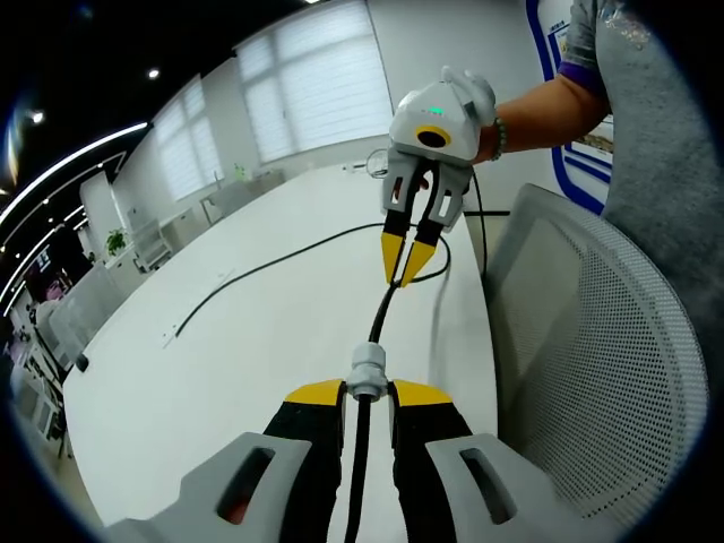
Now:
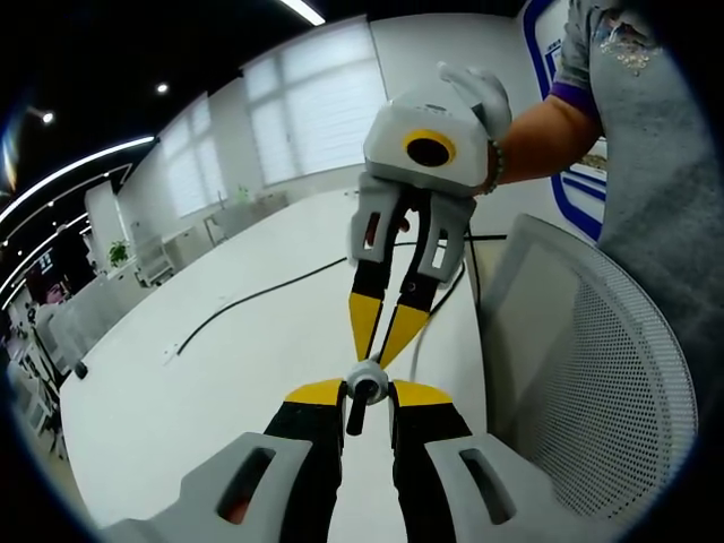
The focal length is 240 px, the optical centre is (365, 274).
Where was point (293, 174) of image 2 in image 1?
[290, 151]
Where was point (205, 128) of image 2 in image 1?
[199, 110]
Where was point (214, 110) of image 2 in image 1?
[207, 91]
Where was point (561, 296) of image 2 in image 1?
[567, 268]
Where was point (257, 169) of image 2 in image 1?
[253, 147]
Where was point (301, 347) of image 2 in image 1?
[302, 321]
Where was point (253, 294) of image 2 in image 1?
[252, 270]
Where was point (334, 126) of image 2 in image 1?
[330, 102]
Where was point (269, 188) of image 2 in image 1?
[266, 165]
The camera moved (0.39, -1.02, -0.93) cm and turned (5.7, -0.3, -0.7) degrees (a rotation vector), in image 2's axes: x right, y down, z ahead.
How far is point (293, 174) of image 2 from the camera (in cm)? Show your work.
Same point in image 1: (290, 151)
Lens distortion: too large to triangulate
Depth ≈ 262.8 cm
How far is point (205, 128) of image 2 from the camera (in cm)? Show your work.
Same point in image 1: (199, 110)
Lens distortion: too large to triangulate
Depth ≈ 256.0 cm
